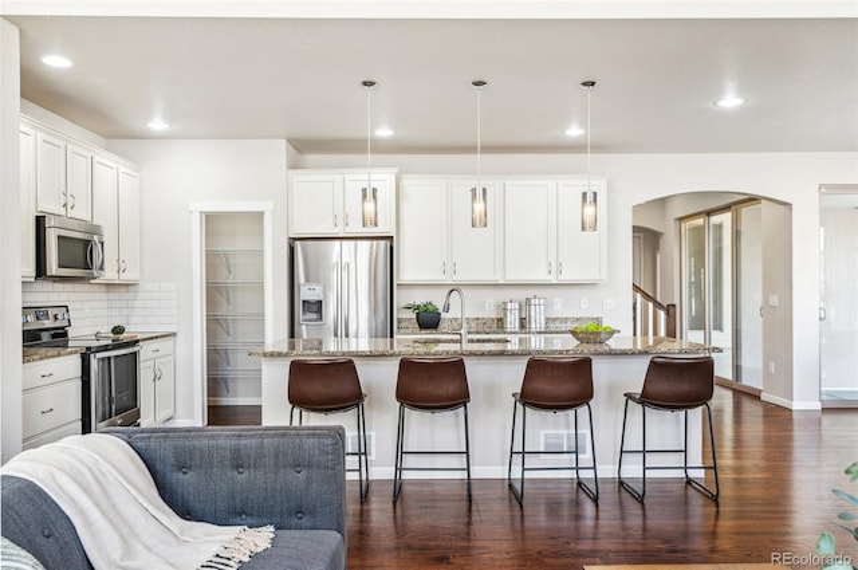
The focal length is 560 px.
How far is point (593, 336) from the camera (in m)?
3.906
